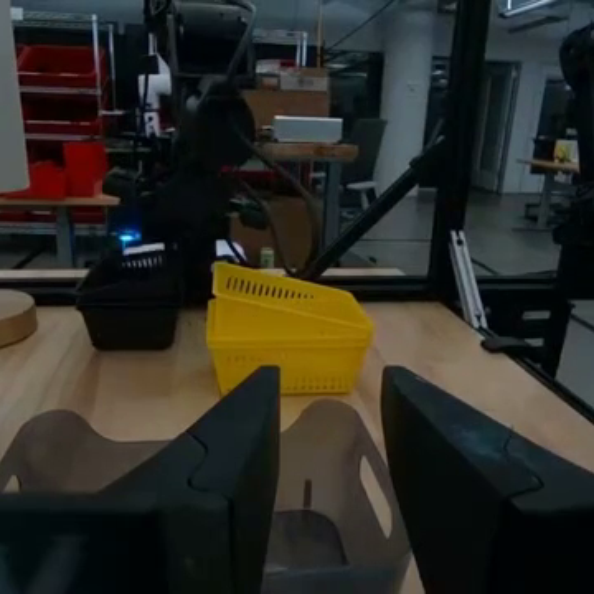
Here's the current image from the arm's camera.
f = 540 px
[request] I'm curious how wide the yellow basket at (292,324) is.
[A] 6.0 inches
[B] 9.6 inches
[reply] A
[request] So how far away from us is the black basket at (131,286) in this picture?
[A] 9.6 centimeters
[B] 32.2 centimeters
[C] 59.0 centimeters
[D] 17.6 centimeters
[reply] C
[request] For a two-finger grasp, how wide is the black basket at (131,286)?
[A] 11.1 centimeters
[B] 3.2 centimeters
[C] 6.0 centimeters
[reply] A
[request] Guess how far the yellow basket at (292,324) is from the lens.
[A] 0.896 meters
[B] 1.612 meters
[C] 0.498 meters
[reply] C
